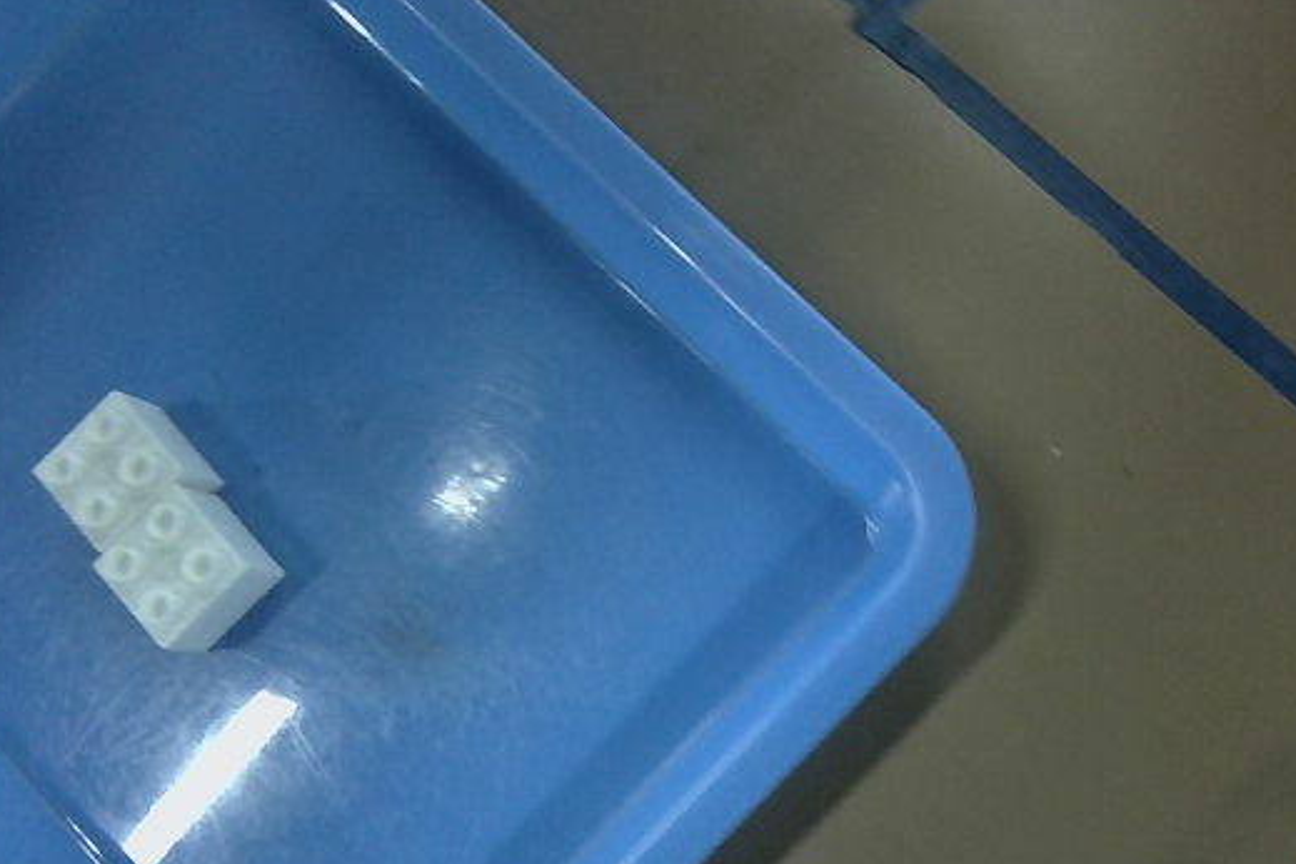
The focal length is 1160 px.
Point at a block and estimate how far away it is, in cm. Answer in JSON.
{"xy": [191, 568], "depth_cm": 30.6}
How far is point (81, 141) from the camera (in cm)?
34.4
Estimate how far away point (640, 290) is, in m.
0.316
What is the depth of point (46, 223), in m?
0.343
